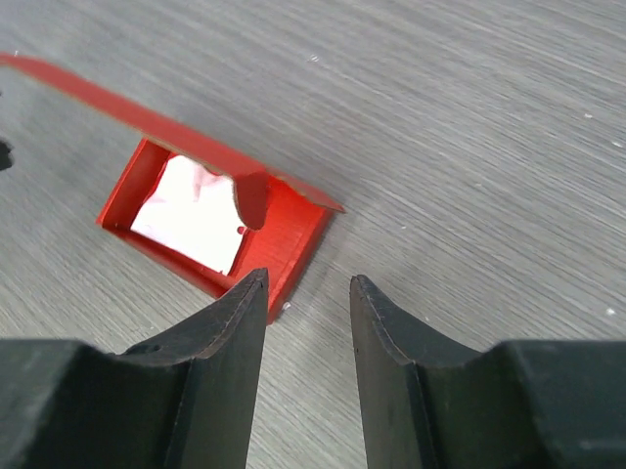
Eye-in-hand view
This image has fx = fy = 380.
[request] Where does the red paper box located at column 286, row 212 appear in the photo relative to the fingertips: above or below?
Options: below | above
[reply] above
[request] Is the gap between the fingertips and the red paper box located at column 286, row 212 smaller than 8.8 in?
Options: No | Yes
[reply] Yes
